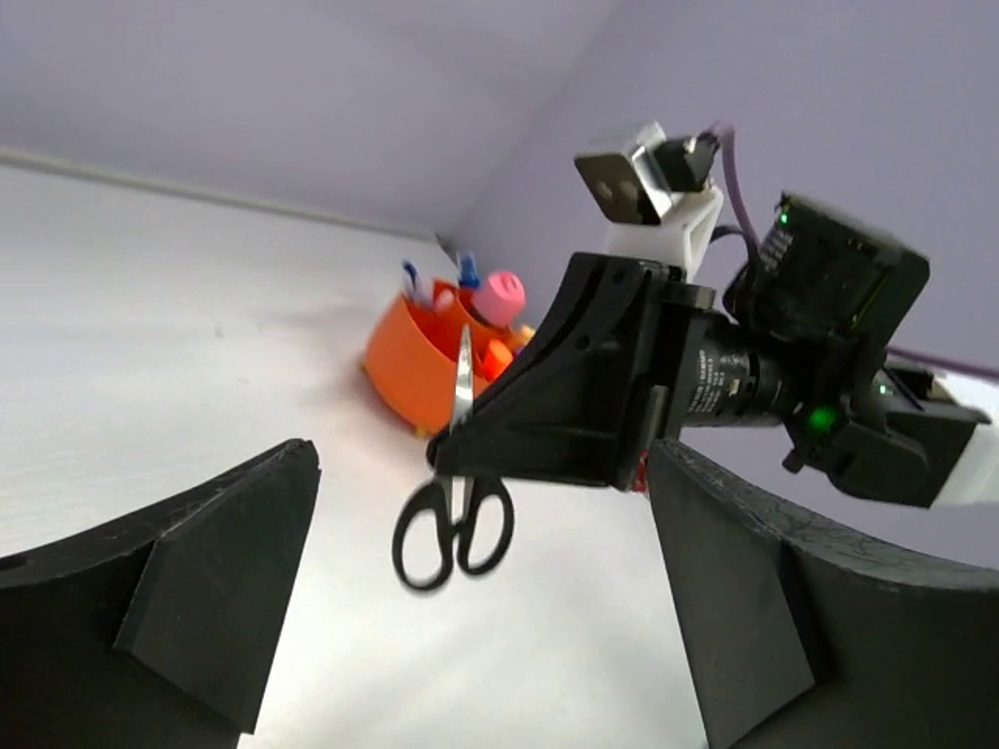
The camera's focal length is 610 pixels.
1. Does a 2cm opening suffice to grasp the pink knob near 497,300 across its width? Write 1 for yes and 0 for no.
0
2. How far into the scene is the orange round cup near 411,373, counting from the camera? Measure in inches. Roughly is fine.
21in
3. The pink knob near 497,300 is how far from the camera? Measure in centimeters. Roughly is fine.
55cm
